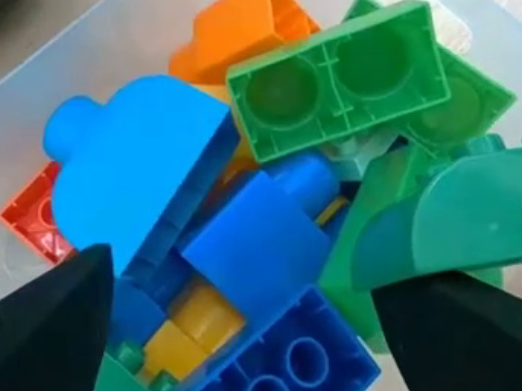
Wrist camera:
<question>One person says the green block at (359, 76) is left of the red block at (28, 212) in the camera view; another says right. Which word did the mistaken person use: right or left?</question>
<answer>left</answer>
<question>If the photo were mistakenly rotated 180 degrees and then flipped top-to-bottom, which side of centre would the green block at (359, 76) be on, right or left?</question>
<answer>left</answer>
